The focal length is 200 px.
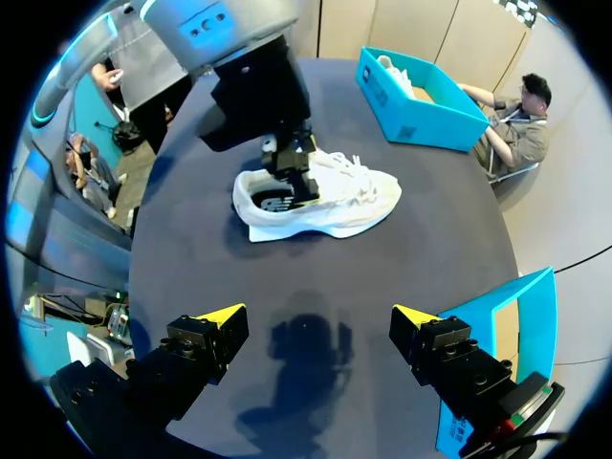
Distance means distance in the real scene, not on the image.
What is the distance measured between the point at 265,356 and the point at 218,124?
1.068ft

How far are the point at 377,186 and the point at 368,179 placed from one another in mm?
25

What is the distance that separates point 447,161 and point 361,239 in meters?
0.358

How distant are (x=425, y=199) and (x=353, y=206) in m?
0.203

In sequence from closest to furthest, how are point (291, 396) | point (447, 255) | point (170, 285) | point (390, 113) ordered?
1. point (291, 396)
2. point (170, 285)
3. point (447, 255)
4. point (390, 113)

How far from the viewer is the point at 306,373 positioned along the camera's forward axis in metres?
0.273

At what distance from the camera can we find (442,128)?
15.33 inches

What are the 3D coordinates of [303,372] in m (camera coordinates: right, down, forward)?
(-0.026, 0.224, 0.273)

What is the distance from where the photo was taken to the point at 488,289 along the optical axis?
332 mm

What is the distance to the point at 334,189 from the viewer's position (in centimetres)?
28.3

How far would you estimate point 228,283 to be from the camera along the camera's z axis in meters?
0.316

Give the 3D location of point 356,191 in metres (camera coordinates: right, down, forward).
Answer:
(0.054, -0.064, 0.290)

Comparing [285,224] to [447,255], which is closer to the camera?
[285,224]

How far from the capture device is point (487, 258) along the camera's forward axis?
0.357m

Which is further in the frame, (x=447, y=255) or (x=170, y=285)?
(x=447, y=255)

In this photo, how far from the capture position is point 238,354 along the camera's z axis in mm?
276

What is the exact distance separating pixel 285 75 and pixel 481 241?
50.8 centimetres

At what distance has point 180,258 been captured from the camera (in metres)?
0.323

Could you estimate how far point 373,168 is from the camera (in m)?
0.414

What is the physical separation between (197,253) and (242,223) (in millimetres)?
107

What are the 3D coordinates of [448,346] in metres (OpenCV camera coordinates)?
(0.056, 0.049, 0.065)

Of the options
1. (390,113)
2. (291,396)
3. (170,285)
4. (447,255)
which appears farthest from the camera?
(390,113)

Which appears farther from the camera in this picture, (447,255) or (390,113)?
(390,113)
